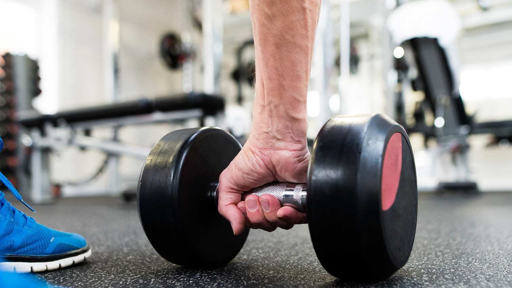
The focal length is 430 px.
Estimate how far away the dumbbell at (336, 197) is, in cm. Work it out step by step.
Endpoints: (137, 197), (417, 197)
Real span ≈ 36.5 cm
Apparent span = 417 - 137 = 280 px
Distance from the camera = focal length * real span / apparent span = 430 * 36.5 / 280 = 56.1 cm
